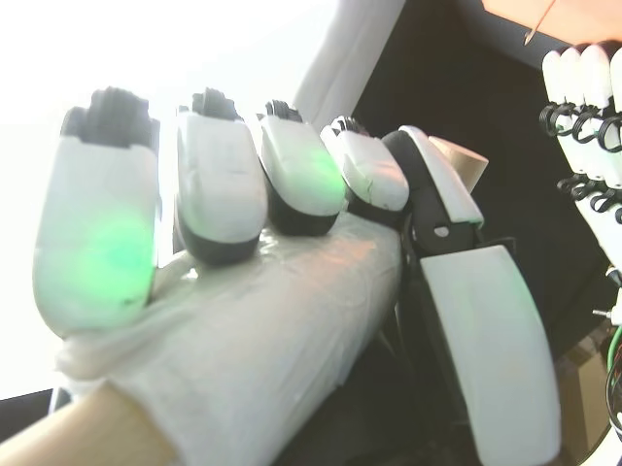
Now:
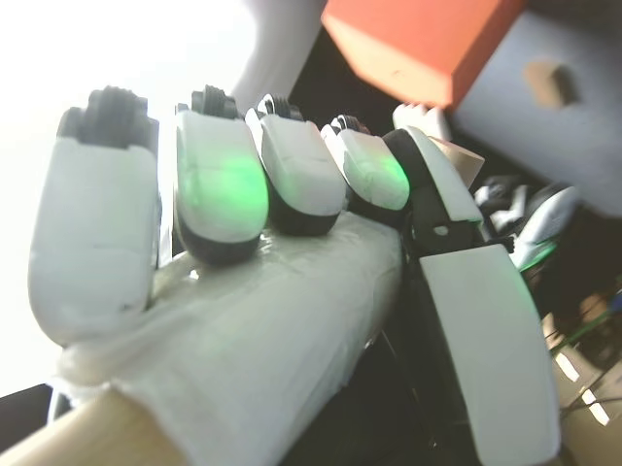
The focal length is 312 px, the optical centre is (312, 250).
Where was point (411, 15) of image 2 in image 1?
out of view
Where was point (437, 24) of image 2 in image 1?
out of view
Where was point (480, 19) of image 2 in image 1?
out of view
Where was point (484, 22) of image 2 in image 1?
out of view
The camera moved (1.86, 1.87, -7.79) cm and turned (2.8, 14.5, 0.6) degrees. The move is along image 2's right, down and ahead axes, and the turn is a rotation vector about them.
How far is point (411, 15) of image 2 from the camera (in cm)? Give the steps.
In image 1: out of view, so can't triangulate
Estimated depth ≈ 18.6 cm
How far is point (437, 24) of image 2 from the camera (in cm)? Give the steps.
In image 1: out of view, so can't triangulate
Estimated depth ≈ 18.3 cm
